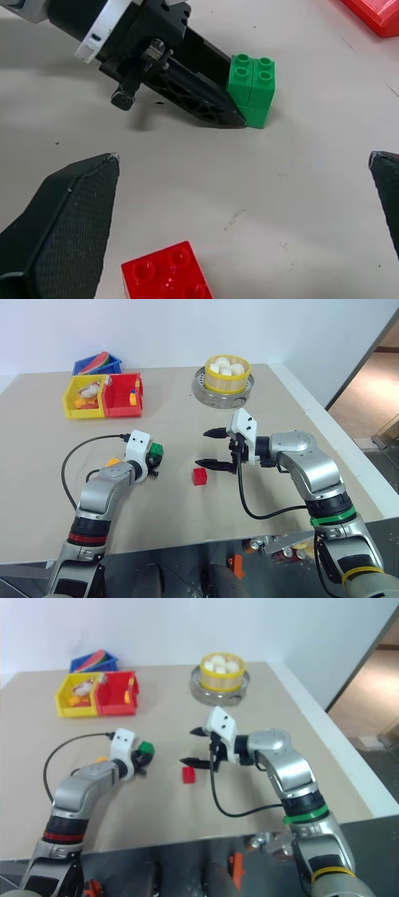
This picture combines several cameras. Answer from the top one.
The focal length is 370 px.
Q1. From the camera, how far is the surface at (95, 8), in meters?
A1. Approx. 0.204 m

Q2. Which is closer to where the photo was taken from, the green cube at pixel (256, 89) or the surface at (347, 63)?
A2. The green cube at pixel (256, 89)

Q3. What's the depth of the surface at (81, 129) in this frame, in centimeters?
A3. Approx. 23.0 cm

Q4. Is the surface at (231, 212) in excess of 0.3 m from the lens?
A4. No

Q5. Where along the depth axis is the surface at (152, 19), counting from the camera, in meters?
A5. Approx. 0.197 m

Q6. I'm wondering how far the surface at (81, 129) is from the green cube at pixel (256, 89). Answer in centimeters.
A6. Approx. 11.2 cm

